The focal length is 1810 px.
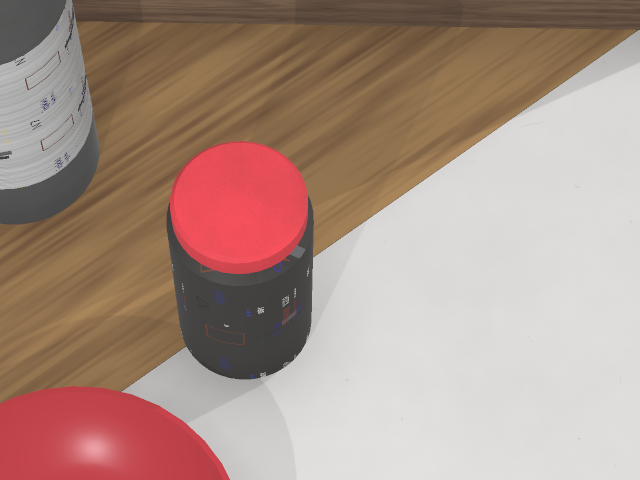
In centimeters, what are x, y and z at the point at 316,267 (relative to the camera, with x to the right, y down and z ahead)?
(-0.2, 1.5, 95.9)

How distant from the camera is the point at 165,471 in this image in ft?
2.92

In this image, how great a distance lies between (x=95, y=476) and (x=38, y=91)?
193 millimetres

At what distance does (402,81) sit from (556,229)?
0.401ft

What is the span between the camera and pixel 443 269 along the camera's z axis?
3.149 ft

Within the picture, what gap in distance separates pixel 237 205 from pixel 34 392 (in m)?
0.15

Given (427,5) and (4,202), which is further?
(427,5)

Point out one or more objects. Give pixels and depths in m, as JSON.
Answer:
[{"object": "jar", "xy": [242, 258], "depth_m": 0.807}]

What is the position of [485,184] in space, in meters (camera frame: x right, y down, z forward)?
(0.090, -0.030, 0.983)

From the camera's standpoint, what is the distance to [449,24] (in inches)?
40.36

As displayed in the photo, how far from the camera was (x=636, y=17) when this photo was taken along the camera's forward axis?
1.02m

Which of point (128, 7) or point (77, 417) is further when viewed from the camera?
point (128, 7)

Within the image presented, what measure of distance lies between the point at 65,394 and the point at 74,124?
0.453 feet

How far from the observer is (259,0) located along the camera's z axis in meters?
1.00

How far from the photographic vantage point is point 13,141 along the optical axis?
0.89 m

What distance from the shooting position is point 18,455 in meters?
0.89

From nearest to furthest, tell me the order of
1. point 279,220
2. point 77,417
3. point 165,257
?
point 279,220 < point 77,417 < point 165,257

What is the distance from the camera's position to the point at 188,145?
0.99 metres
